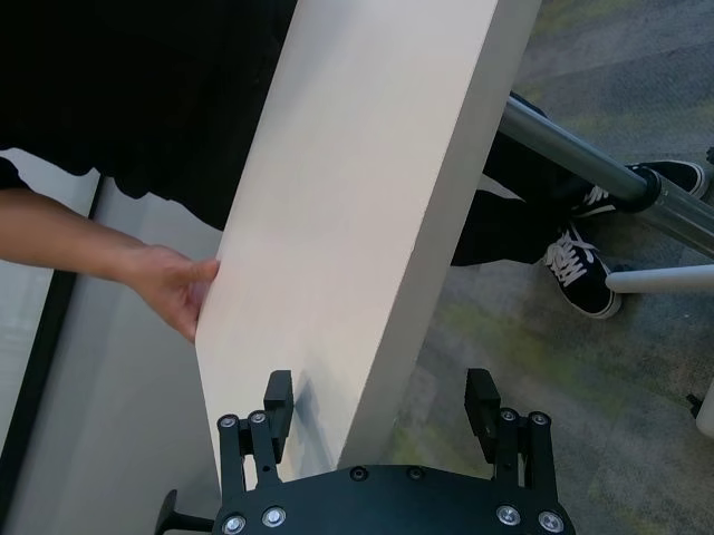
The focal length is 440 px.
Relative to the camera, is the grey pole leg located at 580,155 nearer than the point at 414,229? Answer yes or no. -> no
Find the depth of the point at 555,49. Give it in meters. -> Close to 1.212 m.
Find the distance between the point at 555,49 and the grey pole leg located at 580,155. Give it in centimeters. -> Best guess: 102.5 cm.
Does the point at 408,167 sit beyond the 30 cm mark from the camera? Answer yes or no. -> no
